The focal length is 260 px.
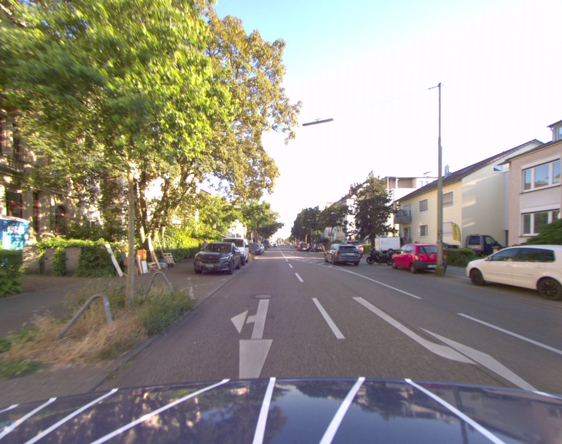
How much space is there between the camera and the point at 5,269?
6.50 meters

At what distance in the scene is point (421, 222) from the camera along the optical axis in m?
34.2

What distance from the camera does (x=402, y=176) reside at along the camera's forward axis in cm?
4490

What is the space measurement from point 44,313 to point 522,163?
89.2ft

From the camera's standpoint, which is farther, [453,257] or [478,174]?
[478,174]

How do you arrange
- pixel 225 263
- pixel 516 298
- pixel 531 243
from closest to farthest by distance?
pixel 516 298, pixel 225 263, pixel 531 243

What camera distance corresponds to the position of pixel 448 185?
29269 millimetres

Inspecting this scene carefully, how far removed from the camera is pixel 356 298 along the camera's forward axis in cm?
742

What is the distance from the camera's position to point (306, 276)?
41.2 ft

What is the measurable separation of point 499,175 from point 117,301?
33719 millimetres

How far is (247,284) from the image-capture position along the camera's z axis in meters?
10.5

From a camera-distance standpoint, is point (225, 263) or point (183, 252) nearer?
point (225, 263)

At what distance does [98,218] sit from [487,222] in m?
35.7

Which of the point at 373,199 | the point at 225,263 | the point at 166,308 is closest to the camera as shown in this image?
the point at 166,308

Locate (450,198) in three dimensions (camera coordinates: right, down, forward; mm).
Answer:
(18001, -2327, 28961)

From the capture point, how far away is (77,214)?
18.8 m

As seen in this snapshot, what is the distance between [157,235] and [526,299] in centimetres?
1578

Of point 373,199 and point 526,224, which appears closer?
point 526,224

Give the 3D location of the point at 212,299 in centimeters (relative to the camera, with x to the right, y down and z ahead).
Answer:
(-211, 238, 783)

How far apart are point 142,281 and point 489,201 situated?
31.3 meters

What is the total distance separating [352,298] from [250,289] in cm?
370

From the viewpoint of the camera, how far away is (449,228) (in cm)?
2895

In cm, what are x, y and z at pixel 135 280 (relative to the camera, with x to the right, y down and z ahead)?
(-618, 248, 1076)
